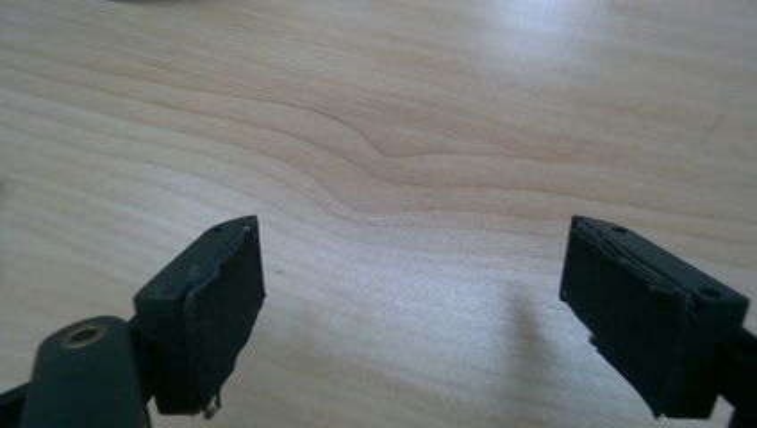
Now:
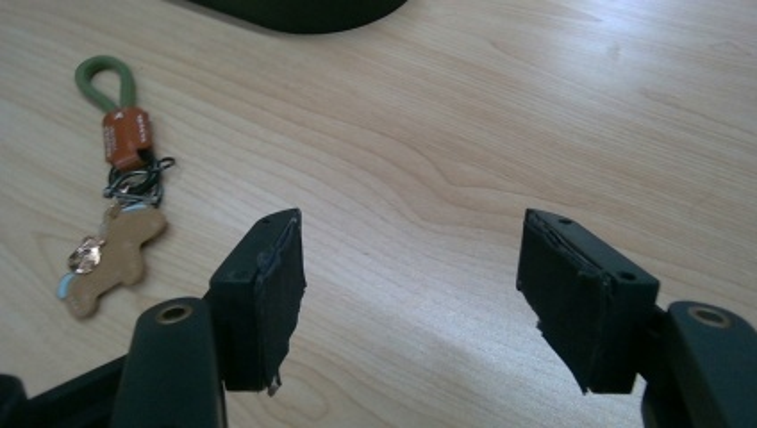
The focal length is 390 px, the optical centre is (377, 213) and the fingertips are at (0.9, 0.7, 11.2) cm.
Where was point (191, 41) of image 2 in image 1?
[24, 23]
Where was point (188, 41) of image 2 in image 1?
[20, 24]
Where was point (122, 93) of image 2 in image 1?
out of view
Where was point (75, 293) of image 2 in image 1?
out of view
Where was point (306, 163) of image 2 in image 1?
[187, 159]
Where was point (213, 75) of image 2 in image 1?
[55, 62]
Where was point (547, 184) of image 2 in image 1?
[514, 137]
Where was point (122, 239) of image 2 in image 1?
out of view
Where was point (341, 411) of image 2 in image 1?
out of view
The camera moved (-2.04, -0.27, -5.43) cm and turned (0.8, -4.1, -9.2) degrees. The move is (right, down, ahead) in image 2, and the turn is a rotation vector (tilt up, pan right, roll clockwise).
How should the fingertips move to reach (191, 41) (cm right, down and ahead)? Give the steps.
Match in image 1: (24, 23)
Lens distortion: small
Corrected for the turn = (24, 23) rotated by (-0.8, 4.1, 9.2) degrees = (105, -8)
Parallax in x = 105 - 191 = -86 px
Pixels from centre = 105 - 377 = -272 px
Depth = (focal length * move right - pixels from centre * move ahead) / parallax = (390 * (-2.04) - (-272) * (-5.43)) / (-86) = (-795.6 - 1476.96) / (-86) = -2272.56 / (-86) = 26.4 cm
Right of the camera ~ -12.8 cm
Down from the camera ~ -11.8 cm
From the fingertips = (right, down, depth) - fingertips = (-12.8, -11.8, 26.4) - (0.9, 0.7, 11.2) = (-13.7, -12.5, 15.2) cm
Would closing now pinch that exact spot? no
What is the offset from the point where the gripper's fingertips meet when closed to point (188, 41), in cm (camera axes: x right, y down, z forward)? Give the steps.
Match in image 1: (20, 24)
Lens distortion: small
Corrected for the turn = (20, 24) rotated by (-0.8, 4.1, 9.2) degrees = (102, -8)
Parallax in x = 102 - 188 = -86 px
Pixels from centre = 102 - 377 = -275 px
Depth = (focal length * move right - pixels from centre * move ahead) / parallax = (390 * (-2.04) - (-275) * (-5.43)) / (-86) = (-795.6 - 1493.25) / (-86) = -2288.85 / (-86) = 26.6 cm
Right of the camera ~ -13.1 cm
Down from the camera ~ -11.9 cm
From the fingertips = (right, down, depth) - fingertips = (-13.1, -11.9, 26.6) - (0.9, 0.7, 11.2) = (-14.0, -12.6, 15.4) cm
Would closing now pinch that exact spot? no
